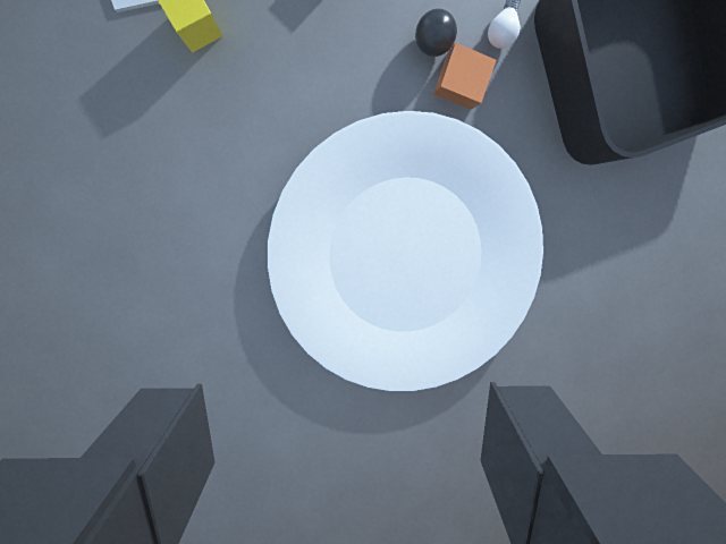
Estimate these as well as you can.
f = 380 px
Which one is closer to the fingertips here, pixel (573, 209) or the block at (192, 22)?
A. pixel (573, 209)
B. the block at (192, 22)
B.

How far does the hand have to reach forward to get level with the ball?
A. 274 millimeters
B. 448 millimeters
A.

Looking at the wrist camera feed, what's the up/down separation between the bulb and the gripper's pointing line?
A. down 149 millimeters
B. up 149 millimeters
B.

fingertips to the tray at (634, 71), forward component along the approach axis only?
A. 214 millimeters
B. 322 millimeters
B.

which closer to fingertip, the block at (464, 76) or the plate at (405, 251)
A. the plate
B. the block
A.

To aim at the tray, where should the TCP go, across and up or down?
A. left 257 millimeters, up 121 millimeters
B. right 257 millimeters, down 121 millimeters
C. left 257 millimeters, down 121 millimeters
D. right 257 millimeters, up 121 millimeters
D.

